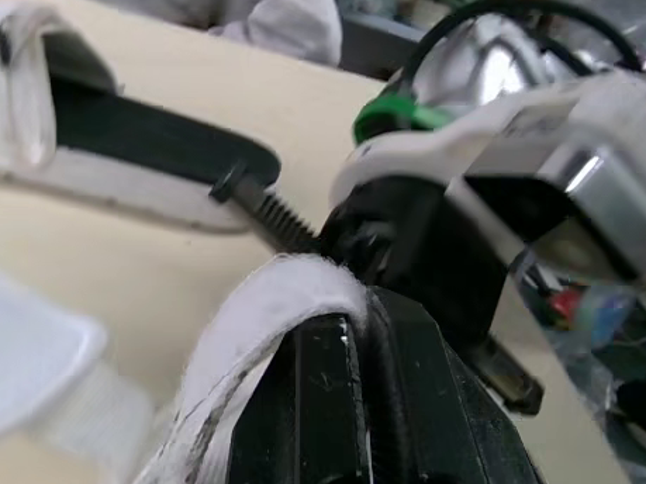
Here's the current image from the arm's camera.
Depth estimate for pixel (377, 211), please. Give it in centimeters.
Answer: Depth: 15.4 cm.
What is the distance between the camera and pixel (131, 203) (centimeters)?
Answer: 27.4 cm or so.
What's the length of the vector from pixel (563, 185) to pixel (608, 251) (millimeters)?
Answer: Best guess: 21 mm.
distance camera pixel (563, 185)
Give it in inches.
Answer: I'd say 4.6 in.
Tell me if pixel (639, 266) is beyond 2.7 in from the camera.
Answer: yep
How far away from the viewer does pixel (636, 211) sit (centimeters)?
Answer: Around 12.1 cm.
